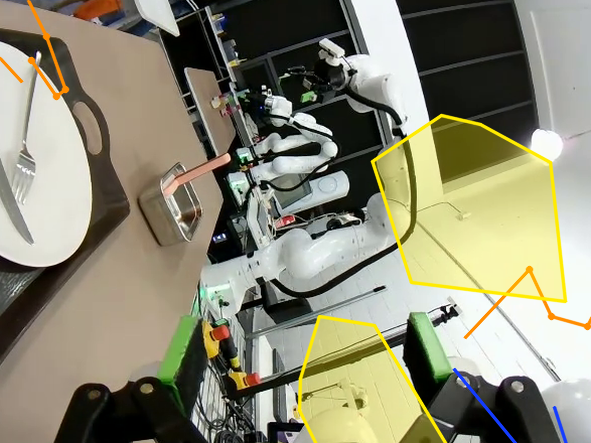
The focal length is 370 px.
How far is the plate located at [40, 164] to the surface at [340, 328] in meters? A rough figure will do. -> My estimate is 3.6 m.
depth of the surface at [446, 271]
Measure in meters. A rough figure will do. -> Roughly 3.8 m from the viewpoint.
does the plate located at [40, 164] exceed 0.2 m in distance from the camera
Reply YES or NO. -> YES
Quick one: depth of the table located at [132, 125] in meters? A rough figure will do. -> The depth is 0.7 m.
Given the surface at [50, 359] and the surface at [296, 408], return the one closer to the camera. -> The surface at [50, 359] is nearer.
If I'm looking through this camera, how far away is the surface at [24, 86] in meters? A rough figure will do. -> Estimated at 0.3 m.
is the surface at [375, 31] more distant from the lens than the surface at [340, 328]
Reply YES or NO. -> YES
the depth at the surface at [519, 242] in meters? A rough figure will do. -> Maybe 3.6 m.
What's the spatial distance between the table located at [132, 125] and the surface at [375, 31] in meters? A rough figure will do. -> 4.7 m
